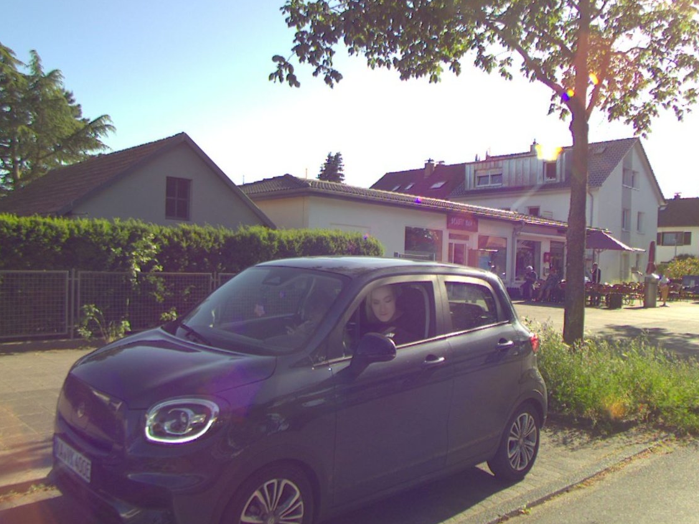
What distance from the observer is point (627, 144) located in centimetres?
4115

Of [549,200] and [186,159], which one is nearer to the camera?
[186,159]

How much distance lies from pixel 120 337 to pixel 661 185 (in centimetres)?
4782

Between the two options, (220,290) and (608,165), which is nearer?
(220,290)

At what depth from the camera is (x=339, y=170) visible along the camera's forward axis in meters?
75.1

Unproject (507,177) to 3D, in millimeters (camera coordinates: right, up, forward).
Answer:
(10764, 5560, 43436)

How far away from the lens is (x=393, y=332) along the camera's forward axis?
4.23 m

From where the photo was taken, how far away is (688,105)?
33.8 ft

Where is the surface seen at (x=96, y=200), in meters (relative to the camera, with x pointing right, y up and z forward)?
(-5.91, 1.39, 14.06)

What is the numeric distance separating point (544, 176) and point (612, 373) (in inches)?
1475

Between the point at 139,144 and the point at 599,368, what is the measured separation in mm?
13799

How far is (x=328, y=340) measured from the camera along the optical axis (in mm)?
4371

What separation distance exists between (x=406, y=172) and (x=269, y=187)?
119 ft

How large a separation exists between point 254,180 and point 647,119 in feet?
49.7

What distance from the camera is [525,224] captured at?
27669 mm

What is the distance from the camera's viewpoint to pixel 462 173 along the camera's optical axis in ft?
161

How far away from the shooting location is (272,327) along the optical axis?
4703 mm

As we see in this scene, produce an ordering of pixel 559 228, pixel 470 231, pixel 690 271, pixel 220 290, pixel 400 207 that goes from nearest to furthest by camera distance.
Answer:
pixel 220 290 < pixel 400 207 < pixel 470 231 < pixel 559 228 < pixel 690 271

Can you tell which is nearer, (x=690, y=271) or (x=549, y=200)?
(x=690, y=271)

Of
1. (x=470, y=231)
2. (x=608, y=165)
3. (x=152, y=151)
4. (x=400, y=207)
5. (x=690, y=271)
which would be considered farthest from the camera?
(x=608, y=165)

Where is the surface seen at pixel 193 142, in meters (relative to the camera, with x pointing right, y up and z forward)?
(-4.02, 2.96, 15.69)

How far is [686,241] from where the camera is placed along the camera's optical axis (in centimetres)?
6087

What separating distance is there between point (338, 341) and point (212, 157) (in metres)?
12.5
